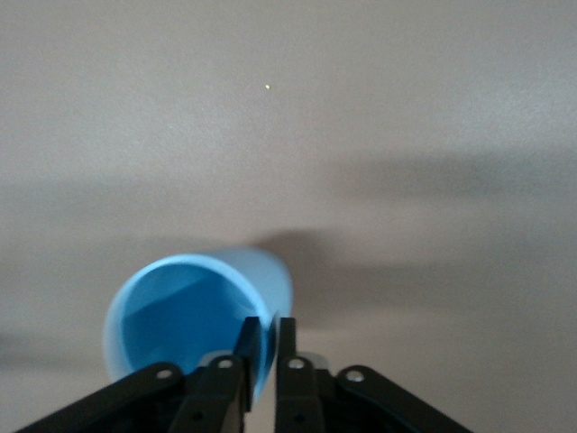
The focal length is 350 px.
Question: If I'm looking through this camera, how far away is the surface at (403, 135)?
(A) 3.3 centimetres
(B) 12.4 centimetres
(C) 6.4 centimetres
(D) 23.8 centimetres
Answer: D

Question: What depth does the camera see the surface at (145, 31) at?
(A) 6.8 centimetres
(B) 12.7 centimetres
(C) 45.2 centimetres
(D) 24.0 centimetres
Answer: D

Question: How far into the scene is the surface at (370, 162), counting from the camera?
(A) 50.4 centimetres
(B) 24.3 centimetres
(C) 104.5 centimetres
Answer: B

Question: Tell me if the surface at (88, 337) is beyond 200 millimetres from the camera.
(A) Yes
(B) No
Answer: A

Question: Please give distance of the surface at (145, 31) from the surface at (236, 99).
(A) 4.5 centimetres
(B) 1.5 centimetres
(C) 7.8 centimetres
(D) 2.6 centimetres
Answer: C

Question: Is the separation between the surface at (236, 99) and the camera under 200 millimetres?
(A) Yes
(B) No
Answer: B

